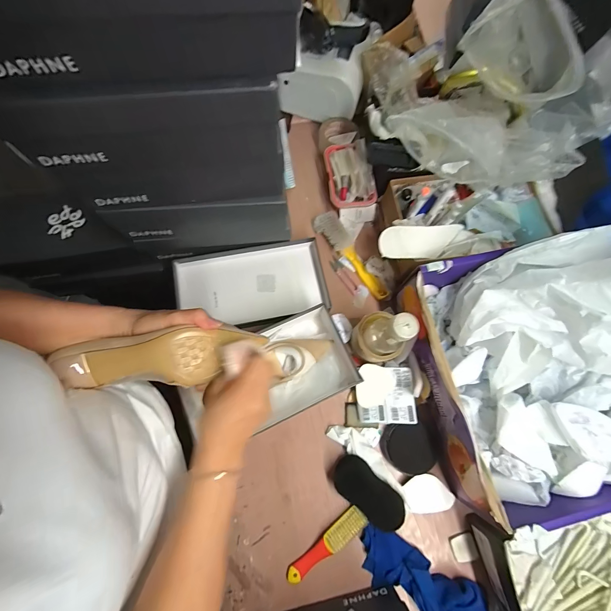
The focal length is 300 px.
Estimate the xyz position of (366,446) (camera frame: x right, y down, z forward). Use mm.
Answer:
(111, 256, 540)

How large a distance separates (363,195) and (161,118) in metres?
0.46

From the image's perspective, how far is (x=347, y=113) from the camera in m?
0.74

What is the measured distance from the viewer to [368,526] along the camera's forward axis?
512 mm

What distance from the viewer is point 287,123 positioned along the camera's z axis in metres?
0.78

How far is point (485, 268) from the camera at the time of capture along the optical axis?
0.51 m

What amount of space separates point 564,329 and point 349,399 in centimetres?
35.7

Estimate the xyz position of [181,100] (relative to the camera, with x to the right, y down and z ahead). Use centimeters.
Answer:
(-12.8, -21.1, 30.6)

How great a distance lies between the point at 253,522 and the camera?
515mm

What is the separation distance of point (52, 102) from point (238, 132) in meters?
0.18

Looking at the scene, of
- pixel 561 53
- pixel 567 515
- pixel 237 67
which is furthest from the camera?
pixel 561 53

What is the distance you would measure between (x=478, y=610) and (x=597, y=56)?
0.92 m

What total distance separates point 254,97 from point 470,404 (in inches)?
21.28

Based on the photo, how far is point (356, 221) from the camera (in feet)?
2.25

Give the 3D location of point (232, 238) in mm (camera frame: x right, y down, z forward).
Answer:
(-144, -132, 585)

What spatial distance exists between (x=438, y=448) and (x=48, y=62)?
0.74 meters

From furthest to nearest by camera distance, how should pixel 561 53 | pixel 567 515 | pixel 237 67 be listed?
pixel 561 53 → pixel 567 515 → pixel 237 67

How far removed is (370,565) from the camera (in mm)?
497

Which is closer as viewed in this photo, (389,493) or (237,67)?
(237,67)

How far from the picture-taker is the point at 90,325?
339 mm

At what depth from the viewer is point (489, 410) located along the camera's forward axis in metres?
0.52

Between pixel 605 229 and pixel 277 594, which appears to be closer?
pixel 605 229

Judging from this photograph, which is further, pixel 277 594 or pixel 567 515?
pixel 277 594
